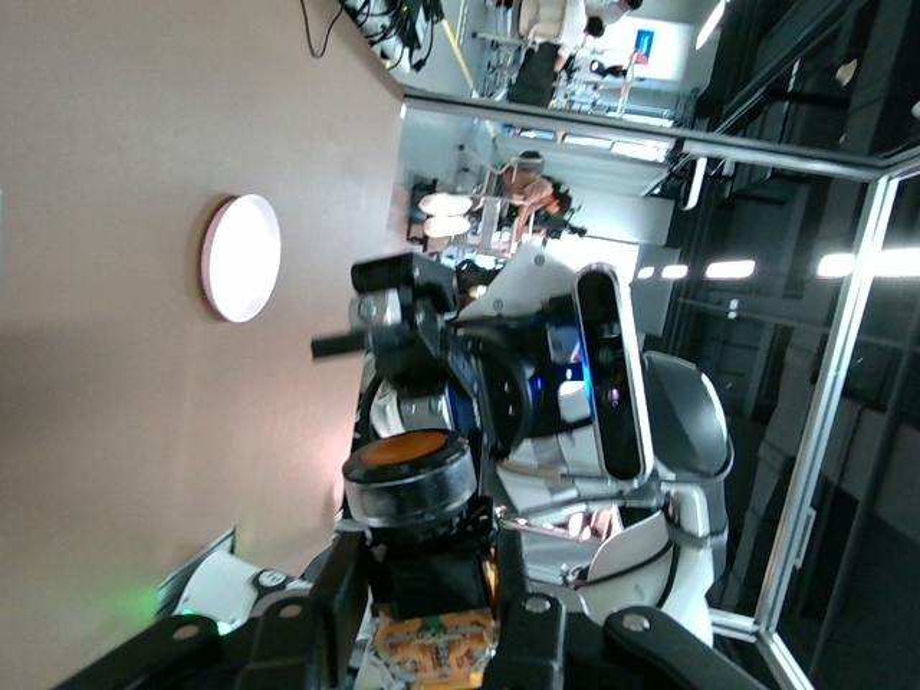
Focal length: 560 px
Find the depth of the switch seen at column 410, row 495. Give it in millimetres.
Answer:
Around 149 mm.
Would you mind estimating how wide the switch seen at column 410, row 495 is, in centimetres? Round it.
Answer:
Somewhere near 4 cm.
